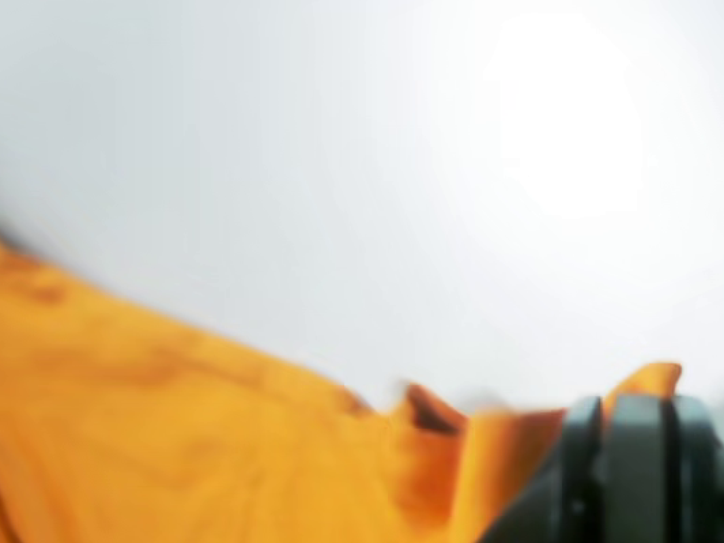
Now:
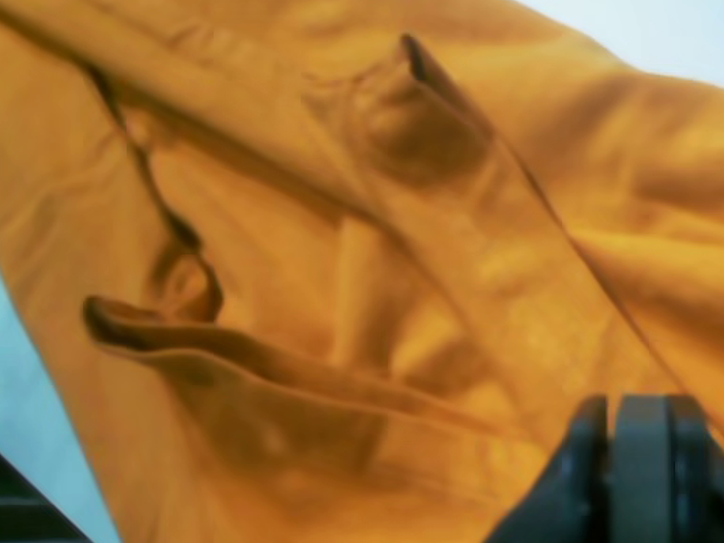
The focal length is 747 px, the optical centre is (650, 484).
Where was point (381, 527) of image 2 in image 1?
out of view
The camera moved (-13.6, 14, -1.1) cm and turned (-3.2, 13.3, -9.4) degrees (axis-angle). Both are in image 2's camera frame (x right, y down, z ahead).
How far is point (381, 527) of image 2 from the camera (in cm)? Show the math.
In image 1: out of view, so can't triangulate
Estimated depth ~ 21.6 cm
